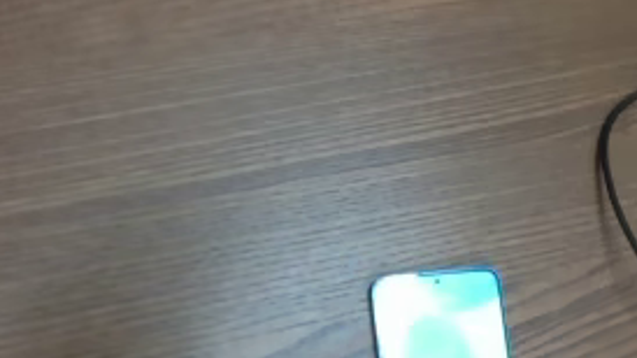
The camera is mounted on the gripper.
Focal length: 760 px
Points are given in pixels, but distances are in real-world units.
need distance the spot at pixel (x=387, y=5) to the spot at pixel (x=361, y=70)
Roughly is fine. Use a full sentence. The straight-line distance between the spot at pixel (x=387, y=5) and the spot at pixel (x=361, y=70) is 0.05 m.
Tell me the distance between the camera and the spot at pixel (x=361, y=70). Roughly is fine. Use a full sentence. Relative to the camera, the spot at pixel (x=361, y=70) sits at a depth of 0.46 m.
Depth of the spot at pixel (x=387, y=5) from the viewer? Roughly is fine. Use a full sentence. The z-distance from the camera to the spot at pixel (x=387, y=5) is 0.47 m.
